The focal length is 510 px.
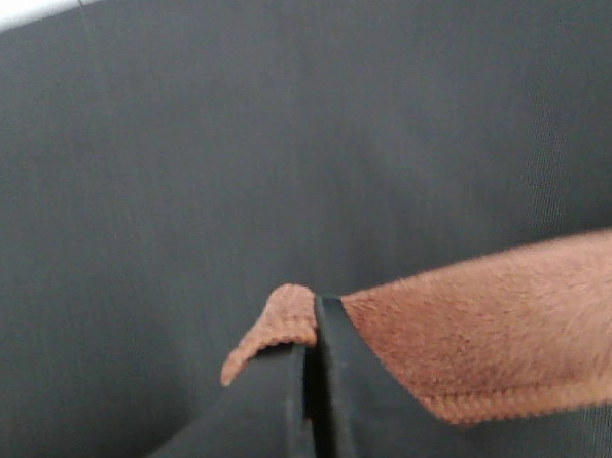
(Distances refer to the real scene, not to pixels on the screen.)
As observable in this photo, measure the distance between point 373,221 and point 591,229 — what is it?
14.4 cm

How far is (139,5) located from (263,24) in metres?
0.157

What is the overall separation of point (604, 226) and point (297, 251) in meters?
0.207

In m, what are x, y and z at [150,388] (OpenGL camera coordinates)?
(-0.101, -0.104, -0.340)

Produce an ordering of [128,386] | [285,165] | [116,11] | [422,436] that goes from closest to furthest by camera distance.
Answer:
[422,436] < [128,386] < [285,165] < [116,11]

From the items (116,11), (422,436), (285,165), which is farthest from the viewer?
(116,11)

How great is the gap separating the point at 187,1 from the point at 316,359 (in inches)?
20.59

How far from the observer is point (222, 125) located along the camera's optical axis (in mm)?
432

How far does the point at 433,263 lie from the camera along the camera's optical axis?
34.8 centimetres

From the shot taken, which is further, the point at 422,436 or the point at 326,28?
the point at 326,28

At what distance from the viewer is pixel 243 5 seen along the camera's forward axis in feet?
1.654

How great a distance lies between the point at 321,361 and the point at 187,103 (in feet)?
1.300

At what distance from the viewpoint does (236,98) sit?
0.444 m

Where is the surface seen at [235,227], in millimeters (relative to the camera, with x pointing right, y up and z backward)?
(-54, 1, -387)

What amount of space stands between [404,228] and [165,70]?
27.6cm

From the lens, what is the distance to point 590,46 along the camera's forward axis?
0.414 m

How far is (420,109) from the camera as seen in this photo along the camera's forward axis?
0.408 metres

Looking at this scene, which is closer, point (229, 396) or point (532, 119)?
point (229, 396)

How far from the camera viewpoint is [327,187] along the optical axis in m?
0.393

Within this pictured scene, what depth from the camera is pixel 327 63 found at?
44.3cm

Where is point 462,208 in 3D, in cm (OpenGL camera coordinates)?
(11.3, 1.5, -36.8)

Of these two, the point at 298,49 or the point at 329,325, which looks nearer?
the point at 329,325

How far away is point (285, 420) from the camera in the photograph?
2.81 inches
